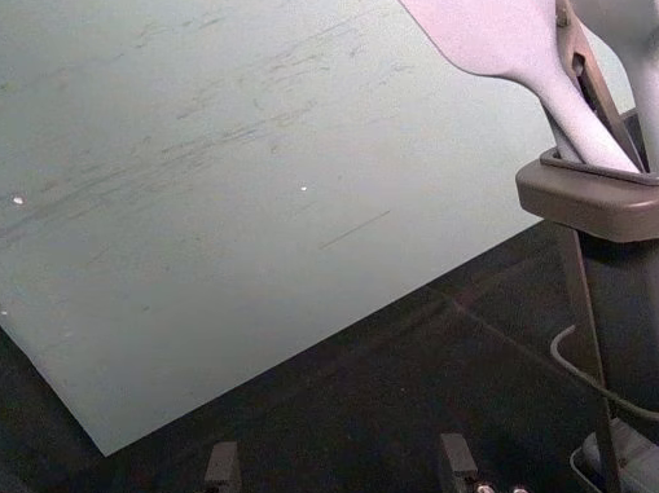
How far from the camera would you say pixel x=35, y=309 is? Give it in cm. 63.3
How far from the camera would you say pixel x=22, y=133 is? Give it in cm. 57.5
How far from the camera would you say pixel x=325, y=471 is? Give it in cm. 31.3
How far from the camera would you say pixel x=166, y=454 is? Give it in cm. 37.5
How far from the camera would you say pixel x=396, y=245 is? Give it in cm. 78.9
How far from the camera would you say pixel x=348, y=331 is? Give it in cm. 42.8
